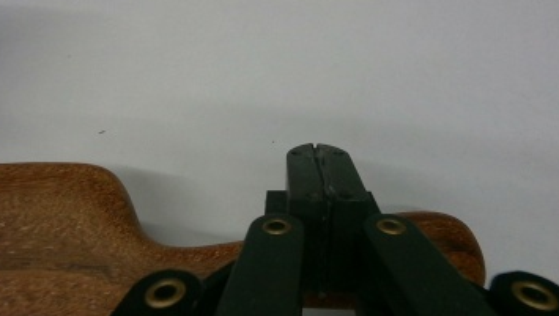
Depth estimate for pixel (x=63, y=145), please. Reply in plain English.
Pixel (x=63, y=145) is at a depth of 16.2 centimetres.
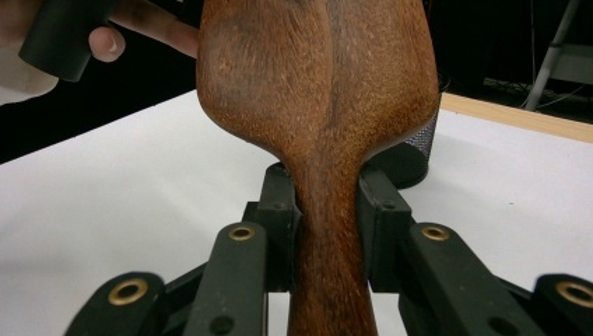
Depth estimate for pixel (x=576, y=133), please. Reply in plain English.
Pixel (x=576, y=133) is at a depth of 37.1 centimetres.
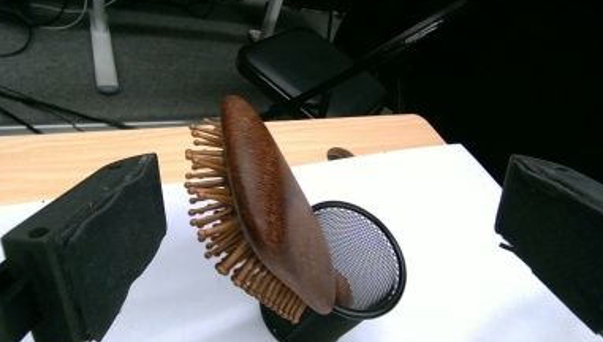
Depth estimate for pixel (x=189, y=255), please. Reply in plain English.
Pixel (x=189, y=255) is at a depth of 30.6 centimetres.
